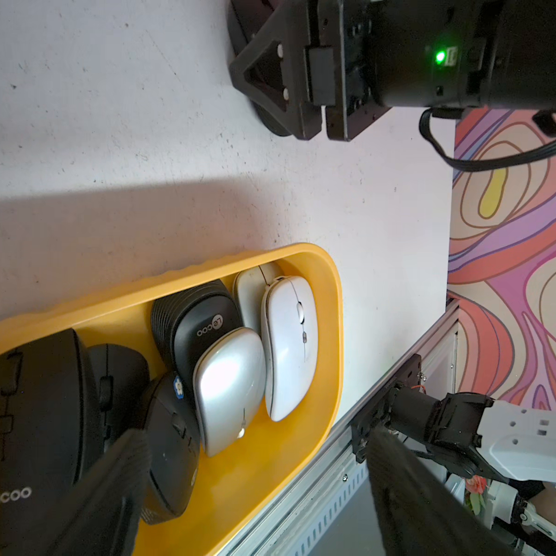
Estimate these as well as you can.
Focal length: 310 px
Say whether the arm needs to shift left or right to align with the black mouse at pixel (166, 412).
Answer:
Left.
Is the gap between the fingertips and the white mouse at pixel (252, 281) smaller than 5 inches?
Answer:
No.
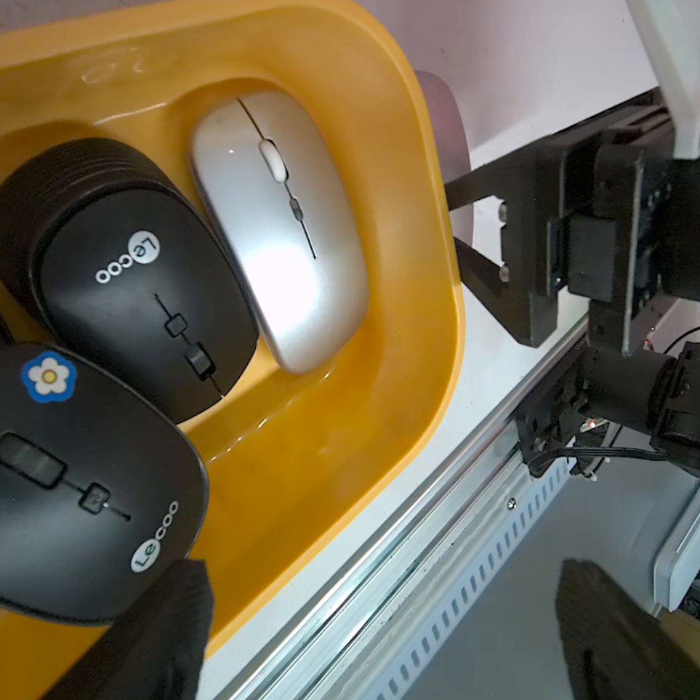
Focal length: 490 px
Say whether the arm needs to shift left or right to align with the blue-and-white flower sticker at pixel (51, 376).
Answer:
Left.
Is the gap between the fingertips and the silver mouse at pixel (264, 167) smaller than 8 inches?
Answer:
Yes.
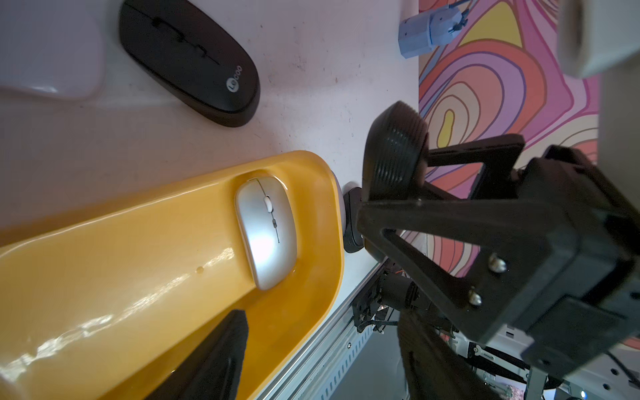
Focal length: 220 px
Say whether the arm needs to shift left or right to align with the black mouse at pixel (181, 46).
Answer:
Left.
